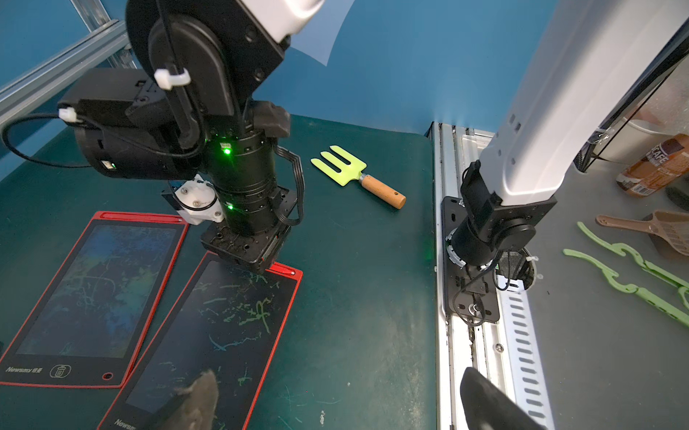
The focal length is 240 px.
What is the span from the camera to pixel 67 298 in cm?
29.1

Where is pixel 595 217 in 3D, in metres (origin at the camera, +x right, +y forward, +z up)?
(0.444, 0.447, -0.004)

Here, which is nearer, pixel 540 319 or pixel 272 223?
pixel 272 223

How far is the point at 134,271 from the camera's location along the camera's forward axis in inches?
12.50

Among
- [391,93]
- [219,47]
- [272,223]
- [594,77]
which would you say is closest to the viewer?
[219,47]

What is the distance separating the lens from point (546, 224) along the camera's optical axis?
1.404 ft

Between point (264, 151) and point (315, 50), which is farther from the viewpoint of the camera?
point (315, 50)

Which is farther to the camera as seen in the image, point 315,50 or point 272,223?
point 315,50

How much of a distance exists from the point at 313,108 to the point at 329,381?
48.1 centimetres

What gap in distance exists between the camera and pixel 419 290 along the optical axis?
1.115ft

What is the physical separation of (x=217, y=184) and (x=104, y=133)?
7.1cm

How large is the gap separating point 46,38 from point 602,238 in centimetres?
106.6

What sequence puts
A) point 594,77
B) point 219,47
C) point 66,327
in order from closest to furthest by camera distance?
point 219,47
point 594,77
point 66,327

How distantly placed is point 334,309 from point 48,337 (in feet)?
1.103

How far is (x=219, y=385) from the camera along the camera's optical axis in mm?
254

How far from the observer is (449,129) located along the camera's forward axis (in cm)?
53.9

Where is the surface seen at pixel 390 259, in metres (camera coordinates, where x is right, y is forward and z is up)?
(0.068, 0.362, -0.065)

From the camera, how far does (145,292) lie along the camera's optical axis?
0.994 ft

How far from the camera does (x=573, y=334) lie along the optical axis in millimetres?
325

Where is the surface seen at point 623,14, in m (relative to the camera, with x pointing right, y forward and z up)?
(0.154, 0.149, 0.104)

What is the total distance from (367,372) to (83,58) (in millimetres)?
698

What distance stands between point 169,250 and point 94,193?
0.178m

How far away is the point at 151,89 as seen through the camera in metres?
0.154
